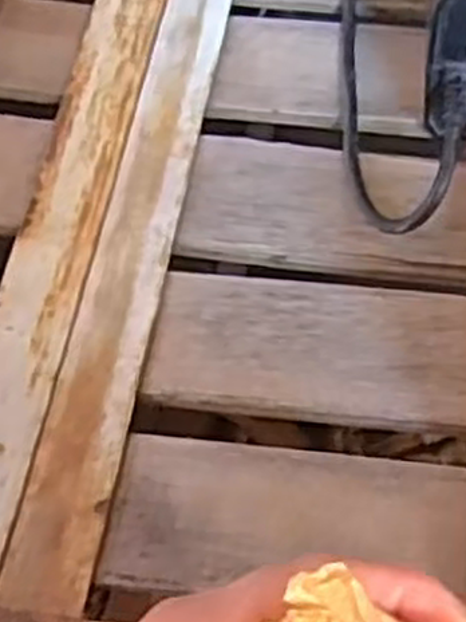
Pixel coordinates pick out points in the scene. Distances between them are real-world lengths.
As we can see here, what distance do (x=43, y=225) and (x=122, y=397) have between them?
90 mm

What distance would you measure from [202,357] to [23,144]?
0.449 ft

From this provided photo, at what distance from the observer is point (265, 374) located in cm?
40.0

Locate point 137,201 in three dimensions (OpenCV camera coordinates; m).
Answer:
(-0.041, -0.047, 0.446)

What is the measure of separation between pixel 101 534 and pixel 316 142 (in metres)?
0.196

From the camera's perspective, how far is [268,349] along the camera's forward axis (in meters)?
0.406

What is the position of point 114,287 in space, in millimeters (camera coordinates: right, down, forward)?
(-49, -10, 426)

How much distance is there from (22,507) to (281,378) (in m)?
0.108

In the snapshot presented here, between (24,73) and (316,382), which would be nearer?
(316,382)

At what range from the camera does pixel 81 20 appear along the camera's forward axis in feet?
1.646

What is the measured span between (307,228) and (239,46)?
0.113 metres

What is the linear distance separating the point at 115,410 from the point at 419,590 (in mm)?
170

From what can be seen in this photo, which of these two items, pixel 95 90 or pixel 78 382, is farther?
pixel 95 90

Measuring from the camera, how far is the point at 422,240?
41.9 centimetres

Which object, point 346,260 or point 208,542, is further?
point 346,260

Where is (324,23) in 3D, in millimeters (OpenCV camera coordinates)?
(45, -141, 496)

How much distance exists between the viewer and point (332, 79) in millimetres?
472

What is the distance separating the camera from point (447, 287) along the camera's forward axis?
1.383 ft

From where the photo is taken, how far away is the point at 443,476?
0.370 m

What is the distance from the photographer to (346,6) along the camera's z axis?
487 mm

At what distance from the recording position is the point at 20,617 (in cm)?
36.3

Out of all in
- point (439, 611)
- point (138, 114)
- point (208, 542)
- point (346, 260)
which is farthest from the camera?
point (138, 114)

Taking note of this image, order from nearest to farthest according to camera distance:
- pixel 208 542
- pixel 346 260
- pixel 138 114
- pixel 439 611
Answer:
pixel 439 611, pixel 208 542, pixel 346 260, pixel 138 114
